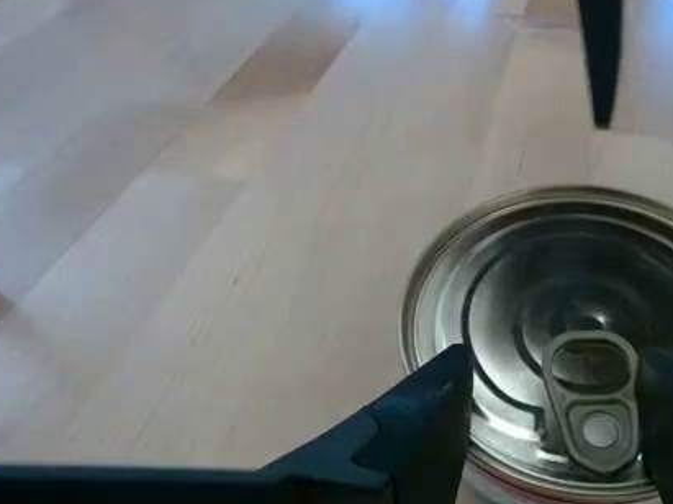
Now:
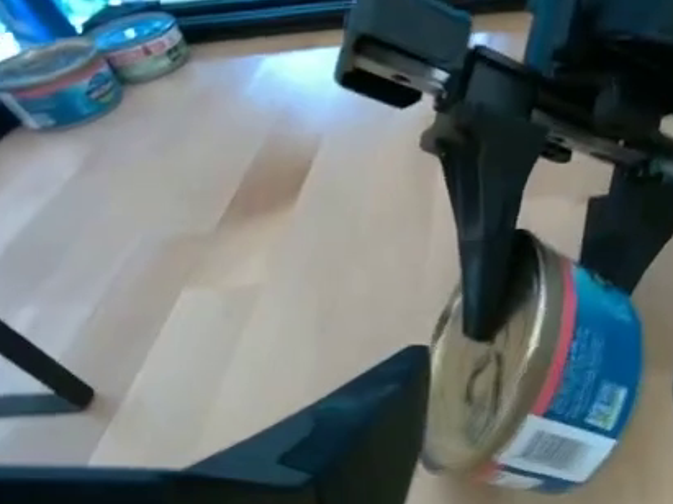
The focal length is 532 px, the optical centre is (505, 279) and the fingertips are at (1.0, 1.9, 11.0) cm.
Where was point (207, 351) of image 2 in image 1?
[153, 255]
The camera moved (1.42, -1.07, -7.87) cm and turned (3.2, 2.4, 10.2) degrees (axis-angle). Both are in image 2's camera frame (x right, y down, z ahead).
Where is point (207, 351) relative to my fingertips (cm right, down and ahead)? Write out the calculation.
In image 1: (153, 255)
Lens distortion: small
With the camera's turn undone = (153, 255) rotated by (-3.2, -2.4, -10.2) degrees = (123, 351)
Shift in x = 123 - 207 = -84 px
Pixels from centre = 123 - 505 = -382 px
Depth = (focal length × move right - pixels from centre × move ahead) / shift = (532 × 1.42 - (-382) × (-7.87)) / (-84) = (755.44 - 3006.34) / (-84) = -2250.9 / (-84) = 26.8 cm
Right of the camera = (x - centre x) × depth / focal length = (207 - 505) × 26.8 / 532 = -15.0 cm
Down from the camera = (y - centre y) × depth / focal length = (351 - 279) × 26.8 / 532 = 3.6 cm
From the fingertips = (right, down, depth) - fingertips = (-15.0, 3.6, 26.8) - (1.0, 1.9, 11.0) = (-16.0, 1.7, 15.8) cm
Between the fingers? no
